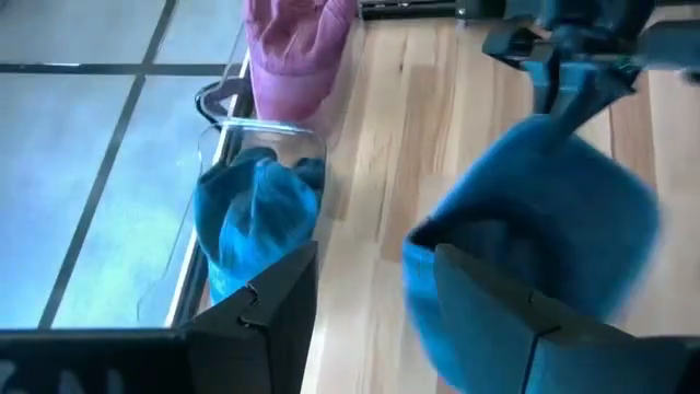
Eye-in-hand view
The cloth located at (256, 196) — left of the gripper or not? yes
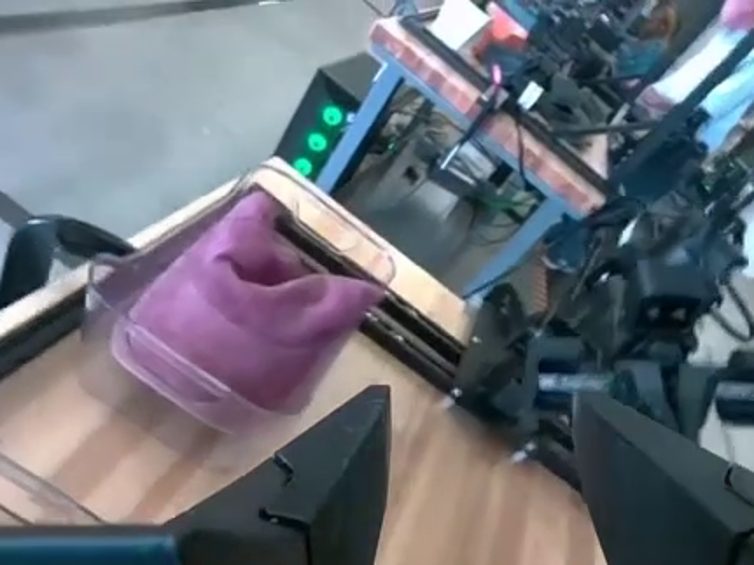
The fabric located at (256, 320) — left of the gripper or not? yes
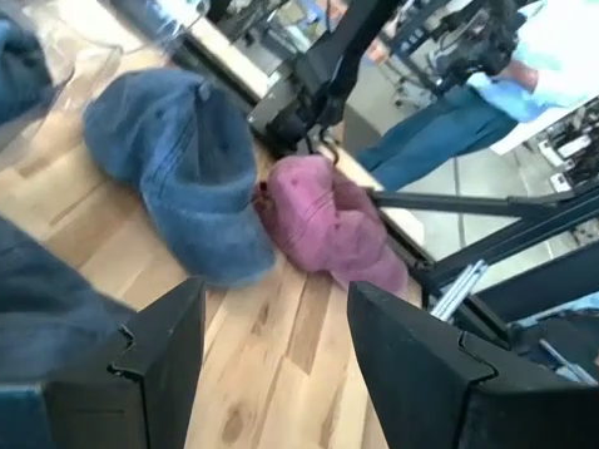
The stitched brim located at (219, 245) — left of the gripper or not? yes
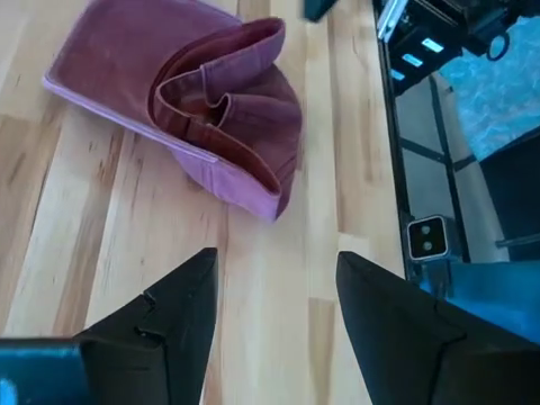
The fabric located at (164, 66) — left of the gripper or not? yes
